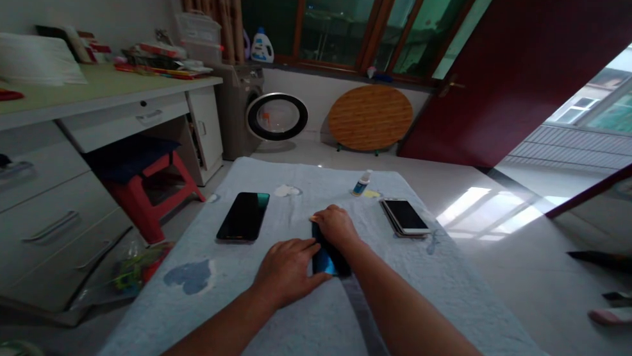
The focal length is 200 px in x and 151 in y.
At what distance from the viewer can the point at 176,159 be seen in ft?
2.974

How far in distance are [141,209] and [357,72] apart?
2076mm

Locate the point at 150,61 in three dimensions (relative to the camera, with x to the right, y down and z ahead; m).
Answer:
(-0.710, -0.667, 0.815)

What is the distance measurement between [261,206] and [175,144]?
0.692m

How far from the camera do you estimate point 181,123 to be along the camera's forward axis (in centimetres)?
91.9

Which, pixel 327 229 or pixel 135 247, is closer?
pixel 327 229

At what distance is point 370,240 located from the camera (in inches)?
18.16

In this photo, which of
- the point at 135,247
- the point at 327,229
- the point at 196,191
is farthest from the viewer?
the point at 196,191

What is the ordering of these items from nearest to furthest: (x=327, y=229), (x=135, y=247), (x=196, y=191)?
(x=327, y=229) → (x=135, y=247) → (x=196, y=191)

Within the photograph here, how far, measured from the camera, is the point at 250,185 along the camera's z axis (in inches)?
22.70

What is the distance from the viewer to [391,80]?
6.223 ft

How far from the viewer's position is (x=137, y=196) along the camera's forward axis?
769mm

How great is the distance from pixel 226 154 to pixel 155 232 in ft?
2.753

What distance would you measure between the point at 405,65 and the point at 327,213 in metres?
2.338

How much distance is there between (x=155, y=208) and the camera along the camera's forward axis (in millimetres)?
870

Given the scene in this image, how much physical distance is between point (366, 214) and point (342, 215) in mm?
145

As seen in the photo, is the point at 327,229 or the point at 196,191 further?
the point at 196,191

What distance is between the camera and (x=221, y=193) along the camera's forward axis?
53.0 centimetres

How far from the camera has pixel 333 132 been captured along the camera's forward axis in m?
1.944

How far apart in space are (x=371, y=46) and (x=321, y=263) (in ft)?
6.935

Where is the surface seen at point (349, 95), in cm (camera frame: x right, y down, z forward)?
(30.2, -99.7, 173.7)

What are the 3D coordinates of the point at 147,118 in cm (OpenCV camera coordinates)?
(-57.1, -26.7, 65.9)
